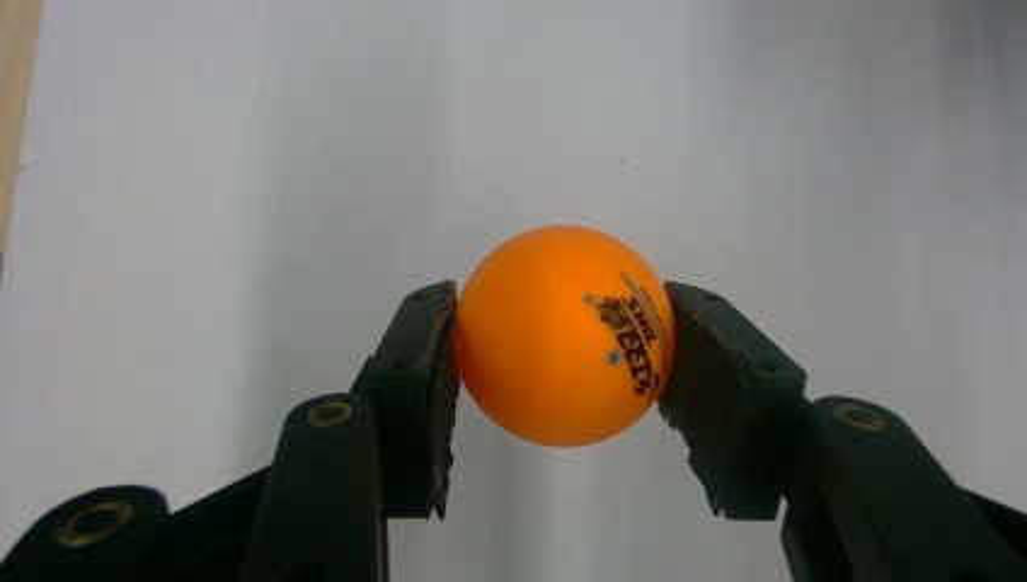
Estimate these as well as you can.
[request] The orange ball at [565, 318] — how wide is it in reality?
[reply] 3.3 cm.
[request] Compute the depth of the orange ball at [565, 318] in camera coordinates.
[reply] 7.0 cm.
